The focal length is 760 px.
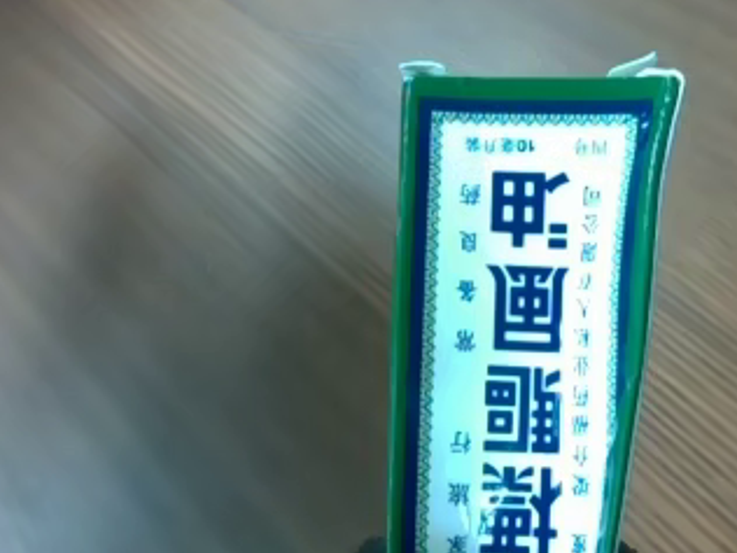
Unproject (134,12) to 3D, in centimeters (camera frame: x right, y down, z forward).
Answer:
(-9.4, -10.8, 33.4)

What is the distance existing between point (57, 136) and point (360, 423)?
0.180 m

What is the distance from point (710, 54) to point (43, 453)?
0.245 metres

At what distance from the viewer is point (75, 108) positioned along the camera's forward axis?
32.1 cm

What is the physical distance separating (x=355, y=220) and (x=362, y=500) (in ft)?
0.291

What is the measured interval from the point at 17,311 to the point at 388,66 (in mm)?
155

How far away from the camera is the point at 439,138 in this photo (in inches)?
3.15

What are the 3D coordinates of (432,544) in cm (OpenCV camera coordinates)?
(0.7, 2.8, 7.9)

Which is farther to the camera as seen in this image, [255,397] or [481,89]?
[255,397]

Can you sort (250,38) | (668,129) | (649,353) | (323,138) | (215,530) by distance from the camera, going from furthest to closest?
(250,38), (323,138), (215,530), (649,353), (668,129)

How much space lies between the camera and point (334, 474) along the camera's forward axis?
0.708 ft

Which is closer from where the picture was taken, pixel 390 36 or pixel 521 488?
pixel 521 488

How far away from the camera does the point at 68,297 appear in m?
0.280

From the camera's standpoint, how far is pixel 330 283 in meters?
0.243

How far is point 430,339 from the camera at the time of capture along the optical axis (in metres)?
0.080

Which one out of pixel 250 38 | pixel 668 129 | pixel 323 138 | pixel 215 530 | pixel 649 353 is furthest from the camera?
pixel 250 38

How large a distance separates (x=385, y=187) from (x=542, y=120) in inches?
6.82

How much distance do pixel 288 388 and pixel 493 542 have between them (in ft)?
0.522

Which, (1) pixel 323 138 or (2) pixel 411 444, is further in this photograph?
(1) pixel 323 138

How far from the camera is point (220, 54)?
0.305 m

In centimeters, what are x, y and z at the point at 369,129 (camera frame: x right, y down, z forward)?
(0.1, -5.0, 26.2)

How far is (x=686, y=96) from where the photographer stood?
0.222m

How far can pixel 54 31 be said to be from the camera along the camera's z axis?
34.7 centimetres
